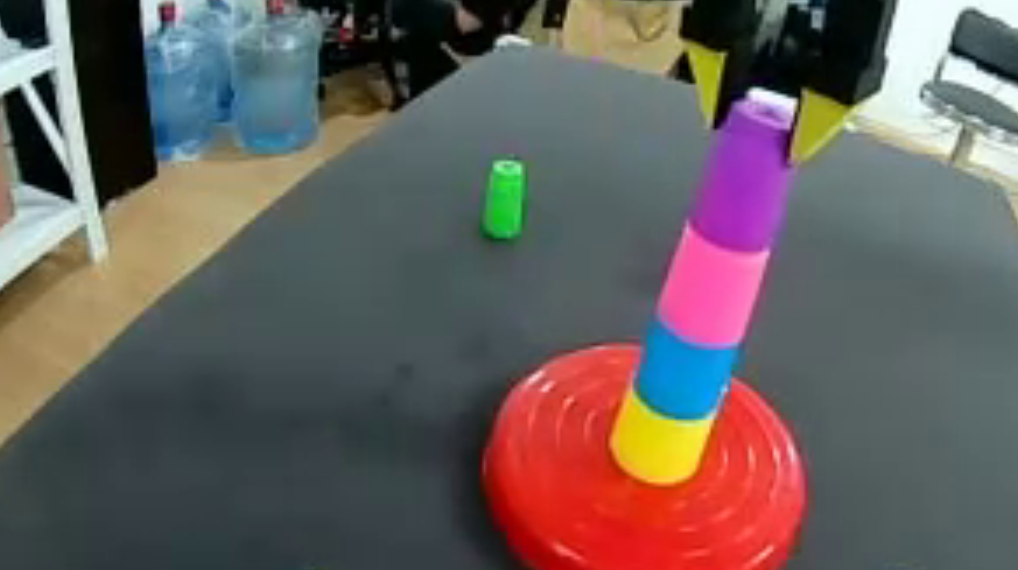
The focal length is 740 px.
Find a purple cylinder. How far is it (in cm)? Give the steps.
Position in the image: (746, 176)
Opposite edges: (726, 248), (774, 94)
Size in pixels = √((774 − 726)² + (248 − 94)²) = 161 px
True size ≈ 6.4 cm
Depth = focal length × true size / size in pixels = 740 × 6.4 / 161 = 29.4 cm
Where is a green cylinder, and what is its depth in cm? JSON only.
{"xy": [505, 183], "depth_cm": 53.5}
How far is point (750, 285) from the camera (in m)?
0.304
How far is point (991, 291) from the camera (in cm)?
64.9
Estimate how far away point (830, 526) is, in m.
0.389
